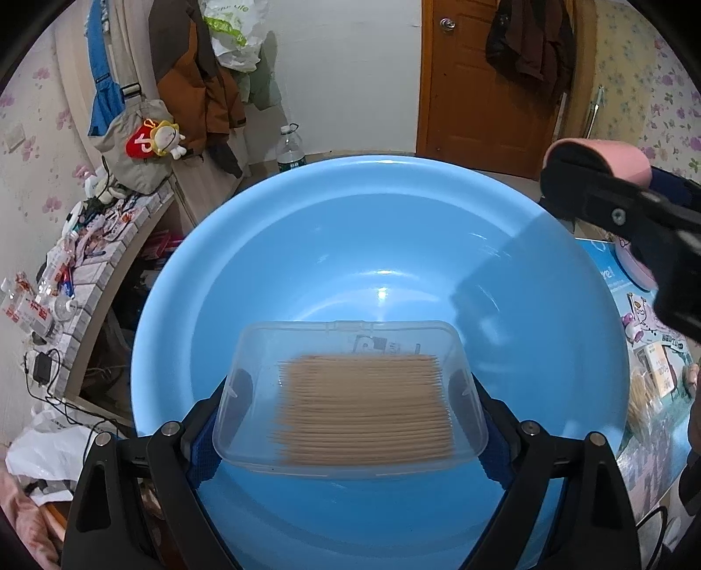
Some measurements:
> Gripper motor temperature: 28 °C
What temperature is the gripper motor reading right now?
28 °C
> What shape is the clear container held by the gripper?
It is a rectangular box with rounded corners.
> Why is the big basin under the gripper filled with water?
It isn't filled with water; the basin looks empty.
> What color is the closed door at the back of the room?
Reddish brown
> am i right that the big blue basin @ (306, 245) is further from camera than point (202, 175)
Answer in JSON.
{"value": false}
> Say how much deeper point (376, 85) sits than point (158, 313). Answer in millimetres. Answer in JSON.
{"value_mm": 949}
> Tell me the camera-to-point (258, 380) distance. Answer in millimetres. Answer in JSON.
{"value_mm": 91}
